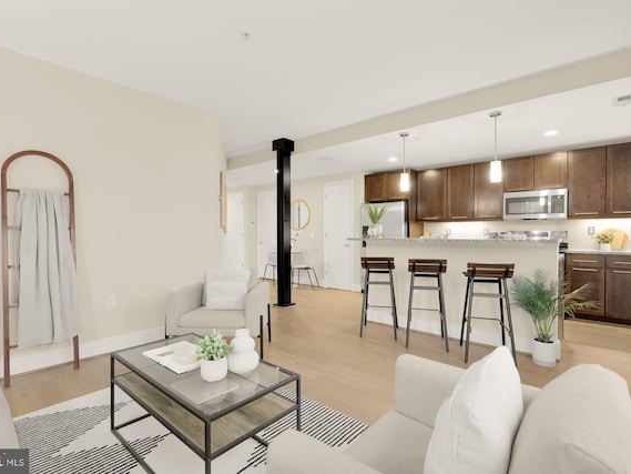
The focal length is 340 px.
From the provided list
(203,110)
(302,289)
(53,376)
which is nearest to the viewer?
(53,376)

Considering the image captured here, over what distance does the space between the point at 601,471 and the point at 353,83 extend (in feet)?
10.6

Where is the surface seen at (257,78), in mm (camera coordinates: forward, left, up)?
(3089, 531, 1450)

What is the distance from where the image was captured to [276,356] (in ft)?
10.1

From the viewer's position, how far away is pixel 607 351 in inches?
134

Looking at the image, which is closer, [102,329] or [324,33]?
[324,33]

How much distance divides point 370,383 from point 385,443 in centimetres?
143

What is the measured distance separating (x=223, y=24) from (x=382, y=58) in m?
1.26

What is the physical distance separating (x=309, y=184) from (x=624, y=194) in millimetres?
5094

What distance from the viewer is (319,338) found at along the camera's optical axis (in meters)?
3.64

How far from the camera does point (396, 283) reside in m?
4.10

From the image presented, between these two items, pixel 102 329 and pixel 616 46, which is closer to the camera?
pixel 616 46

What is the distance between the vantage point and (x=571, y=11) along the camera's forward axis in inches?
87.0

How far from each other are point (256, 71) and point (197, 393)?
2.60m

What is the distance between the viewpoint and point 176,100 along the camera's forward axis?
11.7ft

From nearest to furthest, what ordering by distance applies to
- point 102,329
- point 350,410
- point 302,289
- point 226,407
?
1. point 226,407
2. point 350,410
3. point 102,329
4. point 302,289

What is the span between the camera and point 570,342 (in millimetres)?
3678

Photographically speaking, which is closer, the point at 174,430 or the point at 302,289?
the point at 174,430

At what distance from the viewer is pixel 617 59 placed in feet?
8.87

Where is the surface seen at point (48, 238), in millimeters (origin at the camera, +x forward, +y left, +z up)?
(2686, 2163, -10)

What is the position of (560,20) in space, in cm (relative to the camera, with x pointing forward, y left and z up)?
(230, -163, 144)

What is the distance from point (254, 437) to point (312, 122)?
11.6 feet

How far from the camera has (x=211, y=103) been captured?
3671 mm
